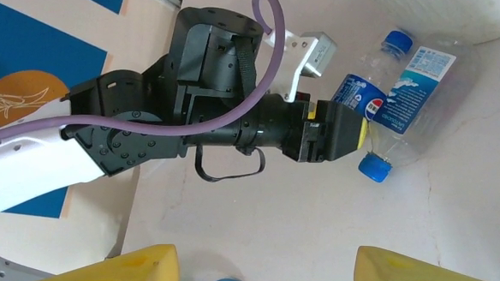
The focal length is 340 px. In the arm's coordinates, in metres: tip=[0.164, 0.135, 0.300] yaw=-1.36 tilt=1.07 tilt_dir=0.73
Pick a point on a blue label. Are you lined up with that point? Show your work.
Blue label: at (361, 96)
Where the gripper would land if lowered vertically: (490, 277)
Offset right in the image: about -0.072 m
Offset up in the image: about 0.186 m
Image right, in the arm's axes = (cos(yaw), sin(yaw)) = (cos(-1.36), sin(-1.36)) = (0.209, -0.978)
Image up, in the arm's axes = (-sin(yaw), cos(yaw)) = (0.978, 0.209)
Move = offset right * image right + offset up * image up = -0.072 * (0.209, -0.978) + 0.186 * (0.978, 0.209) = (0.167, 0.109) m
New position = tip + move = (0.164, 0.135) + (0.167, 0.109) = (0.331, 0.244) m
Length of the move = sqrt(0.167^2 + 0.109^2) = 0.199 m
Lined up (within 0.02 m)? 0.199 >= 0.02, so no
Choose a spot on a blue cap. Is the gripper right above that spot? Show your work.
Blue cap: at (375, 167)
Where the gripper would land if lowered vertically: (490, 277)
Offset right in the image: about -0.074 m
Offset up in the image: about 0.108 m
Image right, in the arm's axes = (cos(yaw), sin(yaw)) = (cos(-1.36), sin(-1.36)) = (0.209, -0.978)
Image up, in the arm's axes = (-sin(yaw), cos(yaw)) = (0.978, 0.209)
Move = offset right * image right + offset up * image up = -0.074 * (0.209, -0.978) + 0.108 * (0.978, 0.209) = (0.090, 0.095) m
New position = tip + move = (0.164, 0.135) + (0.090, 0.095) = (0.254, 0.230) m
Length of the move = sqrt(0.090^2 + 0.095^2) = 0.131 m
Lined up (within 0.02 m)? 0.131 >= 0.02, so no
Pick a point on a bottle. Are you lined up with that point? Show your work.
Bottle: at (436, 81)
Where the gripper would land if lowered vertically: (490, 277)
Offset right in the image: about 0.004 m
Offset up in the image: about 0.174 m
Image right, in the arm's axes = (cos(yaw), sin(yaw)) = (cos(-1.36), sin(-1.36)) = (0.209, -0.978)
Image up, in the arm's axes = (-sin(yaw), cos(yaw)) = (0.978, 0.209)
Move = offset right * image right + offset up * image up = 0.004 * (0.209, -0.978) + 0.174 * (0.978, 0.209) = (0.171, 0.032) m
New position = tip + move = (0.164, 0.135) + (0.171, 0.032) = (0.335, 0.167) m
Length of the move = sqrt(0.171^2 + 0.032^2) = 0.174 m
Lined up (within 0.02 m)? 0.174 >= 0.02, so no
